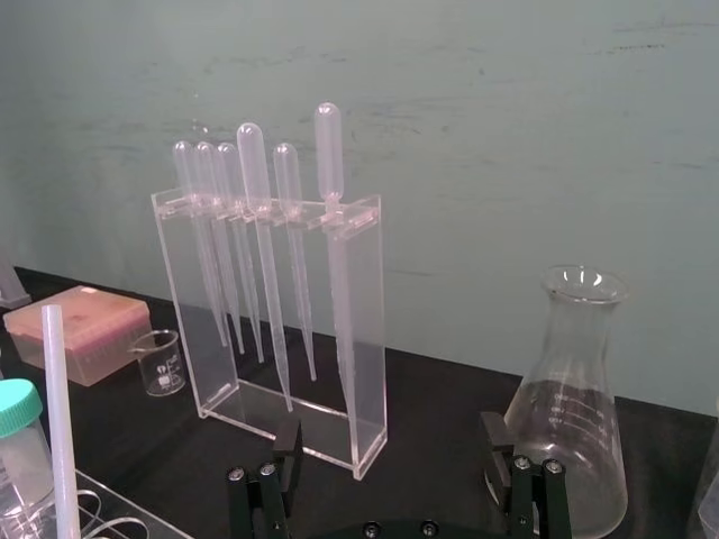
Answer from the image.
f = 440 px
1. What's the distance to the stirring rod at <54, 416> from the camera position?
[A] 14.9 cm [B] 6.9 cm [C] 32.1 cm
[A] 14.9 cm
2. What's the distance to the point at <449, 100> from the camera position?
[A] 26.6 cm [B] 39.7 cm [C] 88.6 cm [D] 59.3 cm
[D] 59.3 cm
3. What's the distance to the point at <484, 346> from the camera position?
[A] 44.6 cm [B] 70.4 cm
[B] 70.4 cm
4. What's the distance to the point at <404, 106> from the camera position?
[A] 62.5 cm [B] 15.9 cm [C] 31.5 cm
[A] 62.5 cm
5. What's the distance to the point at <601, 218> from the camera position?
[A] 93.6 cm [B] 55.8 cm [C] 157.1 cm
[B] 55.8 cm
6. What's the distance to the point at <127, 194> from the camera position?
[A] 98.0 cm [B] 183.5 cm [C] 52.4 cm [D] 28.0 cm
[A] 98.0 cm
